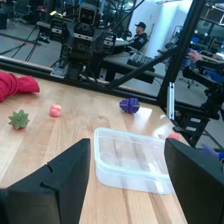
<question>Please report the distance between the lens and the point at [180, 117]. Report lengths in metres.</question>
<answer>The camera is 0.836 metres from the point at [180, 117].</answer>
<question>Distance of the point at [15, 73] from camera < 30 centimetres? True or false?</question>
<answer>False</answer>
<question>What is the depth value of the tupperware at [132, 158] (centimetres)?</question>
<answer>Somewhere near 43.0 centimetres.</answer>
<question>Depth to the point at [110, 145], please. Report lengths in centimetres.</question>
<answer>About 41.9 centimetres.</answer>
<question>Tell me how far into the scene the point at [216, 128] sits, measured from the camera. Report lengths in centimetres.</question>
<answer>297.2 centimetres from the camera.</answer>
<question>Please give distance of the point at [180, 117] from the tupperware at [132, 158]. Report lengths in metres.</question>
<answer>Looks like 0.479 metres.</answer>
